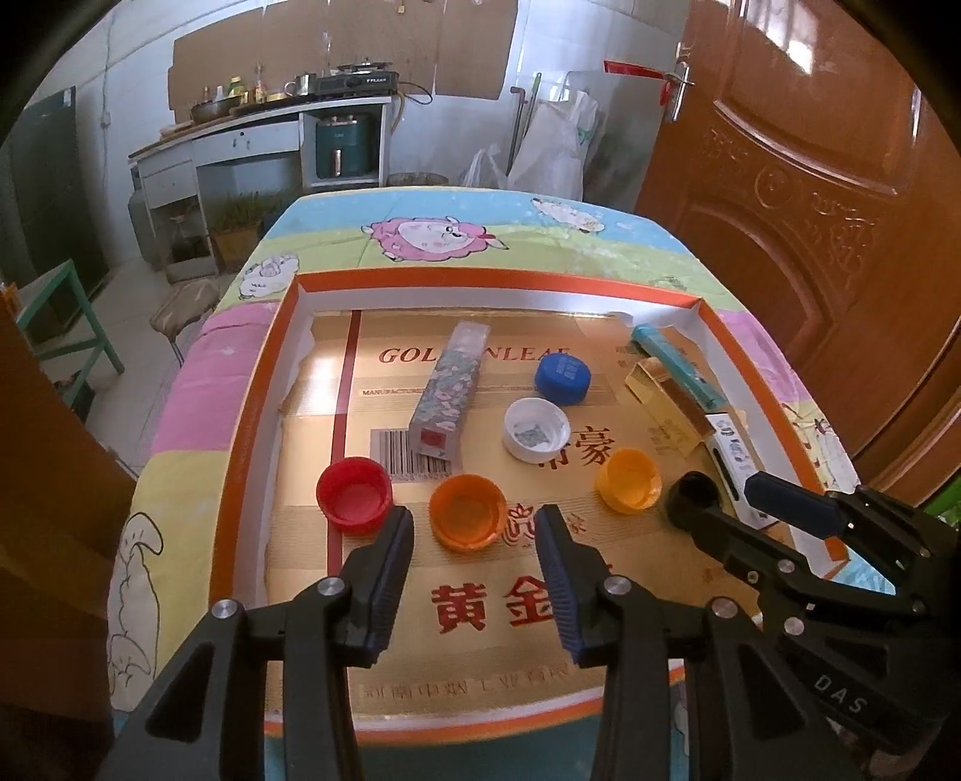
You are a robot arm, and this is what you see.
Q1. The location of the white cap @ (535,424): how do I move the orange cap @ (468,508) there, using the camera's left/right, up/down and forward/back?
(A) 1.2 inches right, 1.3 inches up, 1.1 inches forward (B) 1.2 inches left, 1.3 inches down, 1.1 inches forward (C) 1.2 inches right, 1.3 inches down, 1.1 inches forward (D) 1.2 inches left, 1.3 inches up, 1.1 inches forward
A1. A

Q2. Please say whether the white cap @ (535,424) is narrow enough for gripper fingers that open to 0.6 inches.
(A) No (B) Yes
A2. A

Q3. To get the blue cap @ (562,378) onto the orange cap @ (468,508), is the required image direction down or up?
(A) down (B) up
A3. A

